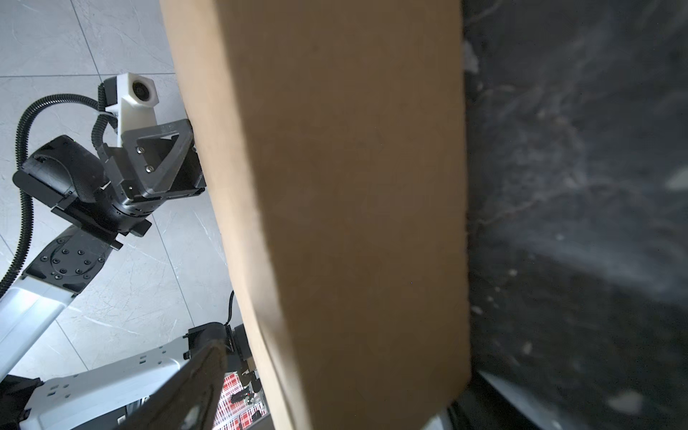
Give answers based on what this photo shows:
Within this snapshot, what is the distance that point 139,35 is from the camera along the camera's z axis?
0.51 m

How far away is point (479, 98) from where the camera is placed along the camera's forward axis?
0.06 meters

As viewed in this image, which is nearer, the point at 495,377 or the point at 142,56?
the point at 495,377

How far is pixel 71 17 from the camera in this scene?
456mm

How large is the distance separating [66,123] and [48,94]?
0.05m

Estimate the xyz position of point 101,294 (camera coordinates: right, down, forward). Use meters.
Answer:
(-0.564, 0.180, 0.591)

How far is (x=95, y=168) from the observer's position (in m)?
0.30

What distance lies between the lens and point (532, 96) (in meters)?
0.05

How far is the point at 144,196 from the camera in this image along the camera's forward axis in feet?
0.83

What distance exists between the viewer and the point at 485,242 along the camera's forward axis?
67 millimetres

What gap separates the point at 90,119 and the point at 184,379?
2.212 feet

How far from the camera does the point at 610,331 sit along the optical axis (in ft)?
0.16

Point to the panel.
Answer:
[353,186]

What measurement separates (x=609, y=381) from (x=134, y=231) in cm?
42.9

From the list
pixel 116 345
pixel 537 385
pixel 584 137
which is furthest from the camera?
pixel 116 345

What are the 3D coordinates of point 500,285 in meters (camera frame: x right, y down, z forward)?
(0.047, 0.018, 0.067)

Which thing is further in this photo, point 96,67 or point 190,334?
point 96,67

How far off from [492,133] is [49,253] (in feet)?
1.44
